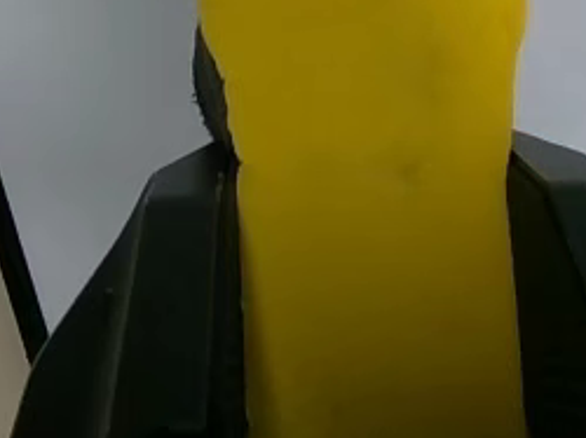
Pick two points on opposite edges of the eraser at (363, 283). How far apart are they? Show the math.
Actual size ≈ 2.3 cm
Endpoints: (246, 289), (512, 276)
Apparent size = sqrt((512 - 246)^2 + (289 - 276)^2) = 266 px
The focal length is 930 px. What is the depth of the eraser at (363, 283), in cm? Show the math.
Depth = focal length * actual size / apparent size = 930 * 2.3 / 266 = 8.0 cm
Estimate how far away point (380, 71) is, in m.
0.084
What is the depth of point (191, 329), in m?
0.065
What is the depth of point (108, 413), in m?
0.062
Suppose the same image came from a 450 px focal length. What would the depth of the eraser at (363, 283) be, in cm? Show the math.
Depth = focal length * actual size / apparent size = 450 * 2.3 / 266 = 3.9 cm
